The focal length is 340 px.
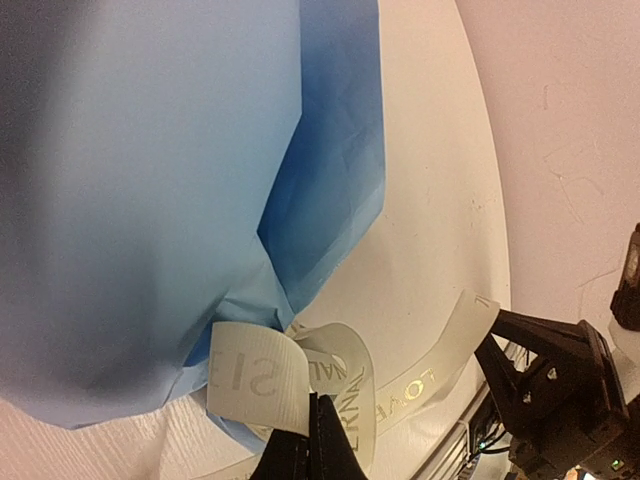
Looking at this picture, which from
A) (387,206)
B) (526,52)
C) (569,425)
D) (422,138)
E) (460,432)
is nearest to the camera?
(569,425)

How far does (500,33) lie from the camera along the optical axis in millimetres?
488

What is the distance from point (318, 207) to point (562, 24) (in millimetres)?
612

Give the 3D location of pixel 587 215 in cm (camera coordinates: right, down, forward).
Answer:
(48.3, -3.2, 46.0)

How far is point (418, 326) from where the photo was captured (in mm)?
331

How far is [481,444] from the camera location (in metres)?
0.427

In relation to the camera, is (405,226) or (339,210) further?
(405,226)

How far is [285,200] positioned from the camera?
15.1cm

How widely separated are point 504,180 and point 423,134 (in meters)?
0.313

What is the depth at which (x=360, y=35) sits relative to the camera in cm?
13.4

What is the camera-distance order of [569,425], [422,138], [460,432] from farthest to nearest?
[460,432], [422,138], [569,425]

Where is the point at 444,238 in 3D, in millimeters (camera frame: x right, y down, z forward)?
(154, 5, 373)

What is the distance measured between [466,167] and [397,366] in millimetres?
285

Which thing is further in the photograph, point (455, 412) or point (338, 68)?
point (455, 412)

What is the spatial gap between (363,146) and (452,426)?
0.442 m

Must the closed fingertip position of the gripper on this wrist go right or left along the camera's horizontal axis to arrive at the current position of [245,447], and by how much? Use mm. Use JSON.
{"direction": "left", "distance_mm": 43}

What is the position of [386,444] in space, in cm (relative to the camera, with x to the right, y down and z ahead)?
(7.6, 21.2, 29.3)

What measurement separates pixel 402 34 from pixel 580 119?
362 mm

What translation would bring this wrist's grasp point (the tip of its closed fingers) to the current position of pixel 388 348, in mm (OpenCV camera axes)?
(70, 53, 202)

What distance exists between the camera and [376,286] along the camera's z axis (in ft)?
0.932

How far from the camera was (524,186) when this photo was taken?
536mm

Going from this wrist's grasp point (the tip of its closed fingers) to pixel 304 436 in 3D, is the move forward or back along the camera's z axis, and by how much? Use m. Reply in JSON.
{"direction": "back", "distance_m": 0.022}

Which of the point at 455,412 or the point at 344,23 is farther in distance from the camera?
the point at 455,412

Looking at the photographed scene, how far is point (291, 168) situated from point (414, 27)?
35.3 centimetres

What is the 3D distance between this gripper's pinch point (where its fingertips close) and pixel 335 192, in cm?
8.6

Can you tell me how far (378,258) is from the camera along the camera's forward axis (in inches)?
11.30

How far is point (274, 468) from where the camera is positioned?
5.7cm
